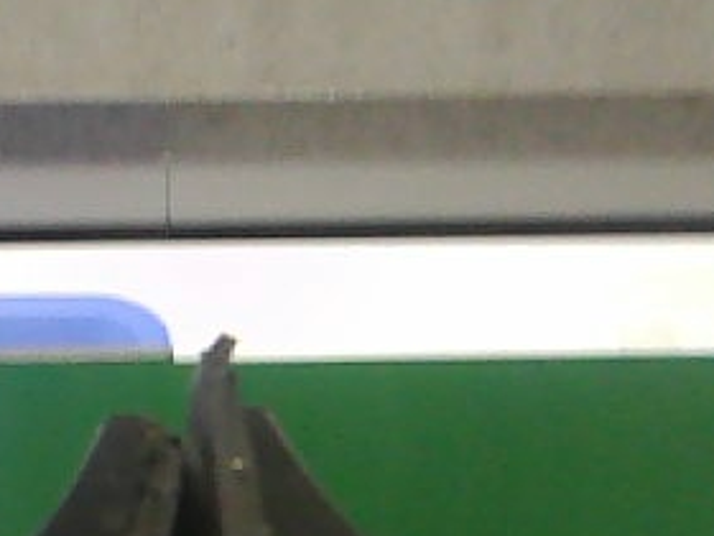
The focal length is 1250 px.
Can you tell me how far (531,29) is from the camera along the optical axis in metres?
0.672

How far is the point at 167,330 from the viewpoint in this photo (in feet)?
1.812

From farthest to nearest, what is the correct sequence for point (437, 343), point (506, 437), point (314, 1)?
point (314, 1) → point (437, 343) → point (506, 437)

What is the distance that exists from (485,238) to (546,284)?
0.153ft

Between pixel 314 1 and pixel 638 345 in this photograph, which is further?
pixel 314 1

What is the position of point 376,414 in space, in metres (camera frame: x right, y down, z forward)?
(0.007, 0.053, 0.466)

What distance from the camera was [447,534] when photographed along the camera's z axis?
42.4 centimetres

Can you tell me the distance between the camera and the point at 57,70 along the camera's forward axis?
615 mm

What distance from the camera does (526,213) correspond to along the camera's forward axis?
26.42 inches

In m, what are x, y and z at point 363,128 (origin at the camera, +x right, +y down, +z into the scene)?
(0.003, -0.069, 0.623)

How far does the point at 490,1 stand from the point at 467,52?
66 mm

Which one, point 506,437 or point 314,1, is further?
point 314,1

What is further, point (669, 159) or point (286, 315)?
point (669, 159)

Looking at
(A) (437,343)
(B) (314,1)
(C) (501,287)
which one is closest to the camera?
(A) (437,343)

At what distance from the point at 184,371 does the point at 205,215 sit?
7.30 inches

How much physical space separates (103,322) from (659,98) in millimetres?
288

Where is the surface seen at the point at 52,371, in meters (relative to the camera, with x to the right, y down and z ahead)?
(-0.116, 0.040, 0.469)

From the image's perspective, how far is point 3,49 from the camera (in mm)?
630

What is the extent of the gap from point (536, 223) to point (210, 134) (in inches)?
7.14

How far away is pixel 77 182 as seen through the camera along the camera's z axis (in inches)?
24.58

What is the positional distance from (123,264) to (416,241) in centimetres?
15.6

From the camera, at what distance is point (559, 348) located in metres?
0.611

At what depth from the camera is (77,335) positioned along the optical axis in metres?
0.562
